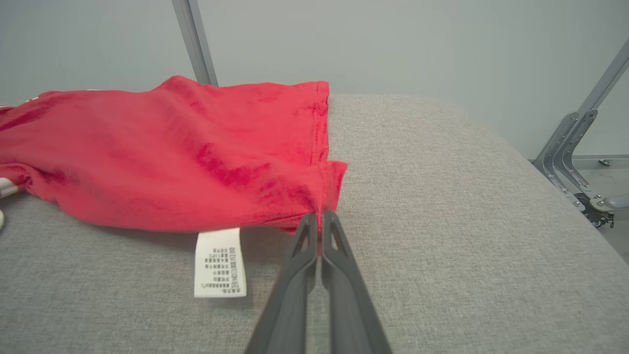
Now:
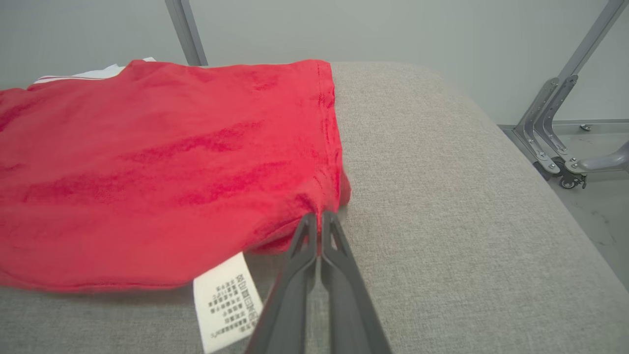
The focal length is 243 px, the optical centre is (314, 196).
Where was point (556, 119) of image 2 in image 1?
[575, 153]
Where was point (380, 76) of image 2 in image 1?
[401, 110]
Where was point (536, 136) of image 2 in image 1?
[556, 171]
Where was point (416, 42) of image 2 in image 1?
[431, 76]
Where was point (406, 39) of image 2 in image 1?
[421, 73]
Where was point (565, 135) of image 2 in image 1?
[585, 170]
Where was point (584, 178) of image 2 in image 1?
[611, 216]
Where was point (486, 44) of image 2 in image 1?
[502, 79]
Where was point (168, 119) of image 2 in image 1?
[167, 152]
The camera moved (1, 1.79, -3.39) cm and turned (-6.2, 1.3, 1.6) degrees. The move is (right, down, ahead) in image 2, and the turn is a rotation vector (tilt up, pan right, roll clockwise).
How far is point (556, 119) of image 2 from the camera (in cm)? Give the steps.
Match in image 1: (575, 153)
Lens distortion: too large to triangulate
Estimated depth ~ 75.1 cm
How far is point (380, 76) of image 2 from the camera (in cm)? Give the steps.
Match in image 1: (401, 110)
Lens distortion: small
Without the rotation = (401, 110) rotated by (6.2, -1.3, -1.6) degrees = (396, 77)
Disparity in x = 396 - 380 = 16 px
Pixels from centre = 396 - 314 = 82 px
Depth = (focal length * move right - pixels from centre * move ahead) / disparity = (243 * 1 - 82 * (-3.39)) / 16 = (243 - (-277.98)) / 16 = 520.98 / 16 = 32.6 cm
